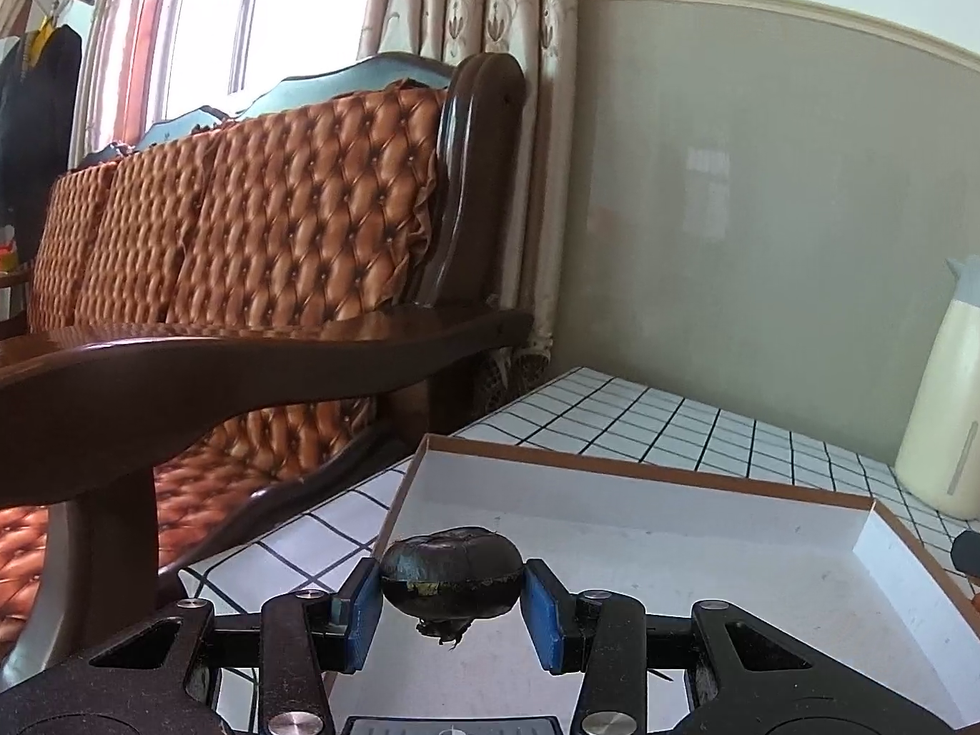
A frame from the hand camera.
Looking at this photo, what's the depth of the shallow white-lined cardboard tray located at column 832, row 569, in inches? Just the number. 11.3
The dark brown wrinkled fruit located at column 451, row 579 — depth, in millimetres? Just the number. 131
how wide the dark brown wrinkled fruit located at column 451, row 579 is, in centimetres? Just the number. 3.4
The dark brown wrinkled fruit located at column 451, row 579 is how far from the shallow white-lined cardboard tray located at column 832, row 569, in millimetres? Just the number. 307
